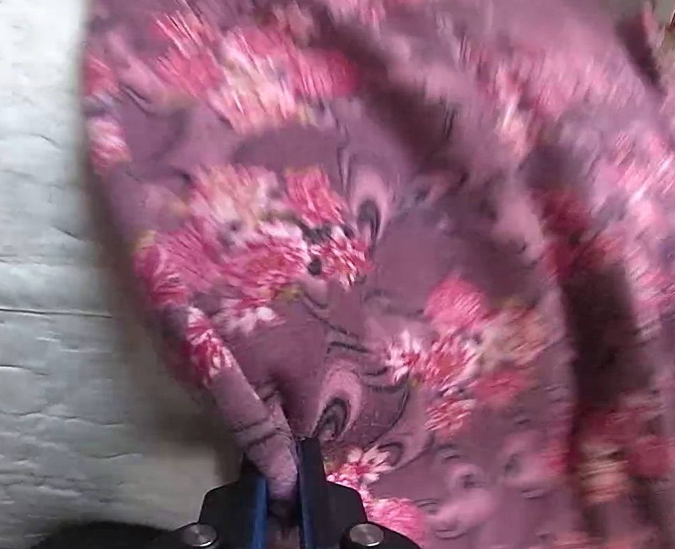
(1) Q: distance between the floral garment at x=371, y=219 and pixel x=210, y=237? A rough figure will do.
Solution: 6 cm
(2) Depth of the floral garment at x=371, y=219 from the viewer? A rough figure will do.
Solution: 16 cm
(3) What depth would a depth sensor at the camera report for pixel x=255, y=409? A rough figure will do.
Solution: 10 cm
